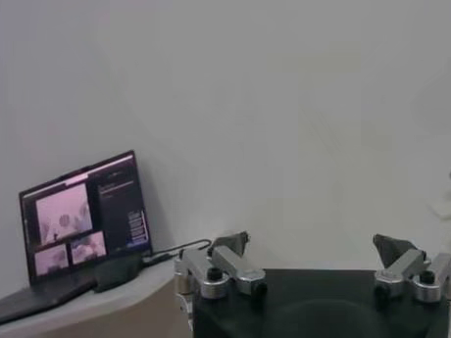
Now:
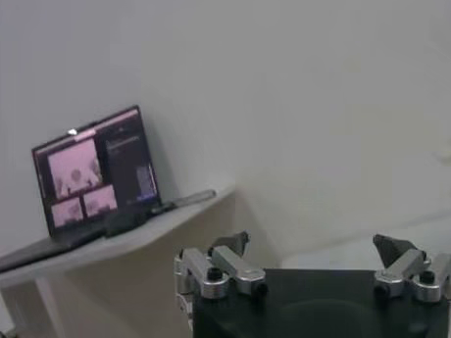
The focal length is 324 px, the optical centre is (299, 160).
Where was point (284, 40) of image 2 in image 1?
[281, 91]
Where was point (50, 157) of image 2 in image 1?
[38, 201]
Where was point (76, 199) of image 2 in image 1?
[63, 245]
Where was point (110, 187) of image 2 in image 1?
[99, 233]
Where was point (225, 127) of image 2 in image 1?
[220, 174]
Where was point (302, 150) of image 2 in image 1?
[297, 197]
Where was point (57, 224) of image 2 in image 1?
[39, 272]
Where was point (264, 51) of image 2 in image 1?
[261, 100]
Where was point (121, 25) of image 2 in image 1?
[120, 73]
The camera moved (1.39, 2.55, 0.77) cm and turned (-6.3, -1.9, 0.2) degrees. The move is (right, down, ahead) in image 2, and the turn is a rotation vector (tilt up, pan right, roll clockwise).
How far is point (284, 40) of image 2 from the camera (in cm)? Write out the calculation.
Same point in image 1: (281, 91)
Lens distortion: small
Corrected for the turn = (281, 91) rotated by (6.3, 1.9, -0.2) degrees = (291, 53)
Disparity in y = 53 - 40 = 13 px
Pixels from centre = 53 - 160 = -107 px
Depth = (focal length * move down - pixels from centre * move ahead) / disparity = (324 * 2.55 - (-107) * 0.77) / 13 = (826.2 - (-82.39)) / 13 = 908.59 / 13 = 69.9 cm
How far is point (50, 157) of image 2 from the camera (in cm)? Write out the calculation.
Same point in image 1: (38, 201)
Lens distortion: small
Corrected for the turn = (38, 201) rotated by (6.3, 1.9, -0.2) degrees = (57, 165)
Disparity in y = 165 - 157 = 8 px, too small to triangulate
Depth: about 86.3 cm
